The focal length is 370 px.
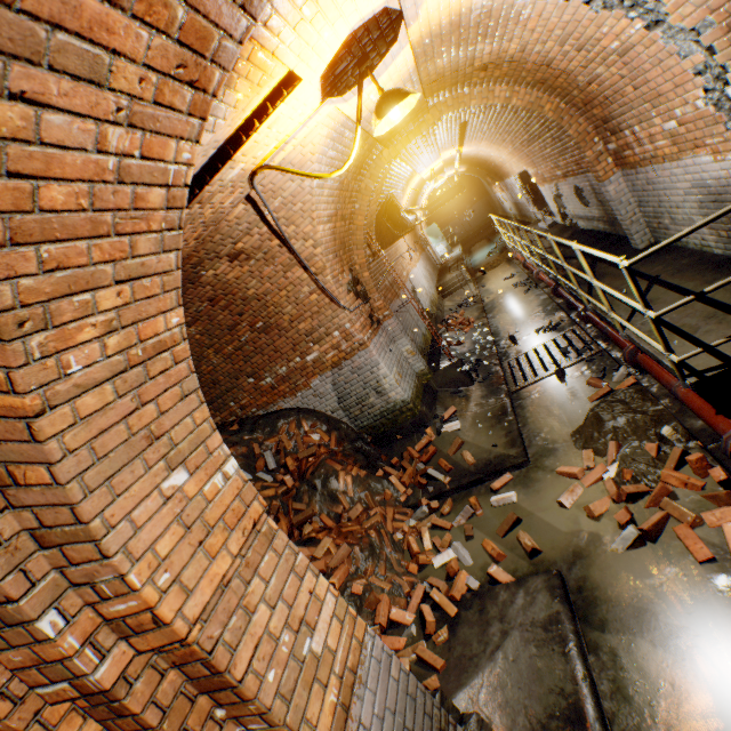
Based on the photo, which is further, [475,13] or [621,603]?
[475,13]

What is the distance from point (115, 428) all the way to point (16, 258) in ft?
2.15

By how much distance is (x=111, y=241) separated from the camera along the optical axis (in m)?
1.18

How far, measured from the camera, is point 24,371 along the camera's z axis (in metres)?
1.03

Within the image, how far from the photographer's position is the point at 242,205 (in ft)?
13.9

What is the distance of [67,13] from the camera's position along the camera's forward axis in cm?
75

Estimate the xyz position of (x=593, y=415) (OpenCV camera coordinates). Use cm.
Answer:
(292, 64, 469)

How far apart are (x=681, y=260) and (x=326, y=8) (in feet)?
17.5

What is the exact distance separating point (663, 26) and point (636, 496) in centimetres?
414

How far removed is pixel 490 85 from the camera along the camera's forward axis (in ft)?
18.1

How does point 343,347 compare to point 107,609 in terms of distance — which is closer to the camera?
point 107,609

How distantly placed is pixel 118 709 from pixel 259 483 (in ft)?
14.8

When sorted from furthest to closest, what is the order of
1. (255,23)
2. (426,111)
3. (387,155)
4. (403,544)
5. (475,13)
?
1. (387,155)
2. (426,111)
3. (403,544)
4. (475,13)
5. (255,23)

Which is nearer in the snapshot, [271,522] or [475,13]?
[271,522]

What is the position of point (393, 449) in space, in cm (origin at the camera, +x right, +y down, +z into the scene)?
(52, 156, 679)

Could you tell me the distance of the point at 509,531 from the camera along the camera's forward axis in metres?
4.26

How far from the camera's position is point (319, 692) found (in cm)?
176

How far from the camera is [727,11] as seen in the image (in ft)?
8.27

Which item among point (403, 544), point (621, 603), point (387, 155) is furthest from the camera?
point (387, 155)

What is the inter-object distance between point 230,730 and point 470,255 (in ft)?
83.6

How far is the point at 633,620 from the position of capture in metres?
2.87

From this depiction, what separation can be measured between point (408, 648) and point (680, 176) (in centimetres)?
602

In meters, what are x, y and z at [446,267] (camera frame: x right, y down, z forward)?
(4.11, -4.99, 18.67)
